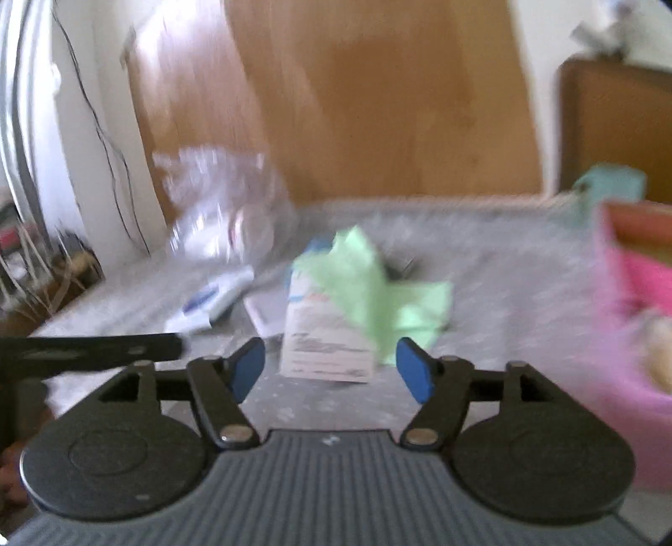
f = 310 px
Input: Could you estimate how far pixel (242, 224) is from the camera?
Output: 44.3 centimetres.
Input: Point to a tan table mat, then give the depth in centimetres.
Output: This photo doesn't show any tan table mat.
Input: The white pack at (210, 300) is how far from the camera?
Output: 32.9 centimetres.
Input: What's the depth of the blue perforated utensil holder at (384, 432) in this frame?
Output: I'd need a view that shows the blue perforated utensil holder, and this one doesn't.
